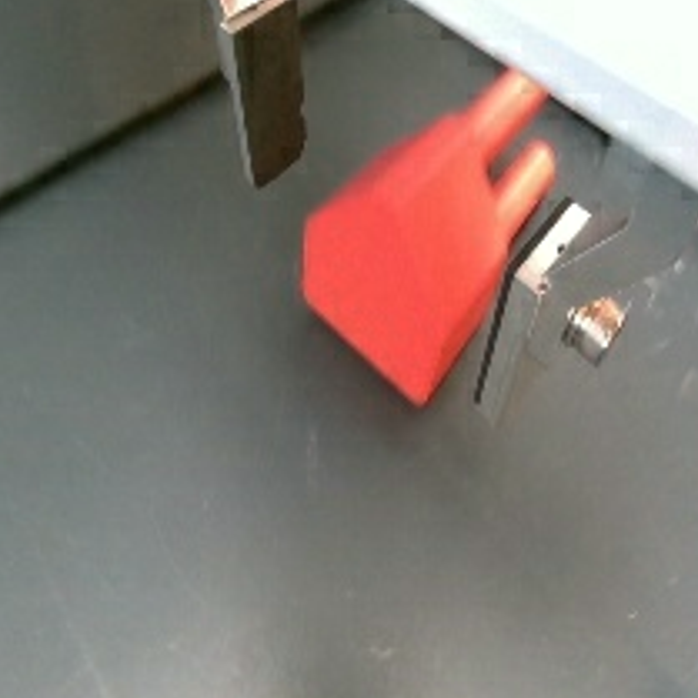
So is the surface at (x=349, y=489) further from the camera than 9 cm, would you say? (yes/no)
Yes

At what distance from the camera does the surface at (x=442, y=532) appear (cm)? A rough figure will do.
That's 15 cm.

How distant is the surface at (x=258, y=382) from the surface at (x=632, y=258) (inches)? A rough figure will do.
It comes to 5 in.

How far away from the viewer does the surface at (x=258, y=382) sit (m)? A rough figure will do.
Looks like 0.17 m.

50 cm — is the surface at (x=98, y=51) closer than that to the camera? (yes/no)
Yes

